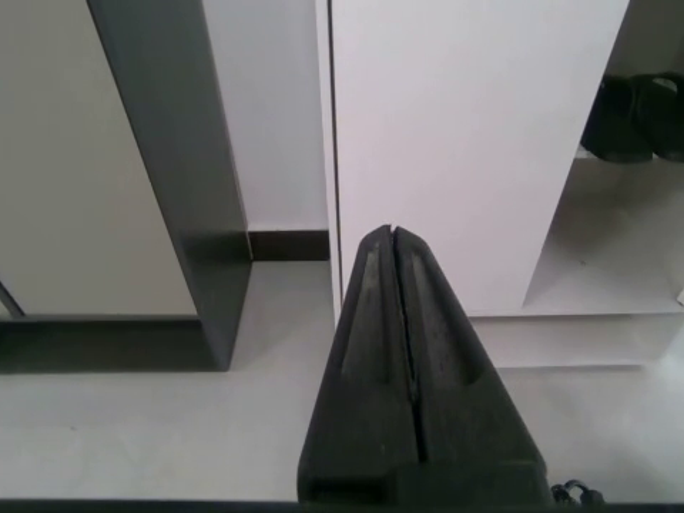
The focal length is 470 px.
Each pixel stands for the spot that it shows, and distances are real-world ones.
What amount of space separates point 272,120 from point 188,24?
0.195 m

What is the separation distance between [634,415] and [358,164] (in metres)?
0.574

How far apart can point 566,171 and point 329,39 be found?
283mm

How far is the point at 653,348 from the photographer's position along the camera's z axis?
70.6 cm

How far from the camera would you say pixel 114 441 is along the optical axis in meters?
0.672

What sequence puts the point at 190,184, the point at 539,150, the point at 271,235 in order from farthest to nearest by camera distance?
the point at 271,235 > the point at 190,184 > the point at 539,150

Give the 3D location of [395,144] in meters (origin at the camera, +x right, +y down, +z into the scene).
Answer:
(0.055, -0.113, 0.473)

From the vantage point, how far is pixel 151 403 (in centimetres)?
71.1

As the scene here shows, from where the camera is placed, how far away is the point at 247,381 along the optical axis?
73.7 centimetres

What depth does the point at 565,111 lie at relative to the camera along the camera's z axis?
0.450m

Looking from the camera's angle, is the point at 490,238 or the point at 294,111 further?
the point at 294,111

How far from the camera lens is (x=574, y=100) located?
0.442 metres

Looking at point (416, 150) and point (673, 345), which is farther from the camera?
point (673, 345)

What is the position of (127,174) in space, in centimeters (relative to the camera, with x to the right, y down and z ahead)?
(-22.8, -8.7, 50.3)

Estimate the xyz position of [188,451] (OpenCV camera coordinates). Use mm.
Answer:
(-216, 275, 660)

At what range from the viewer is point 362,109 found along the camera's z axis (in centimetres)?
44.8

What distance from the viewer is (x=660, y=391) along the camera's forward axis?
0.707 m

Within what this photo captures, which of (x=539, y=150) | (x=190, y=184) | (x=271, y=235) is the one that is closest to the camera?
(x=539, y=150)

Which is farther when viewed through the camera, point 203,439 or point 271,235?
point 271,235

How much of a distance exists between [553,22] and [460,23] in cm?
8.0

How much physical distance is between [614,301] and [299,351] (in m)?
0.487

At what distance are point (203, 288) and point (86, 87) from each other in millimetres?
292

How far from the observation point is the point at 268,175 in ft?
2.712
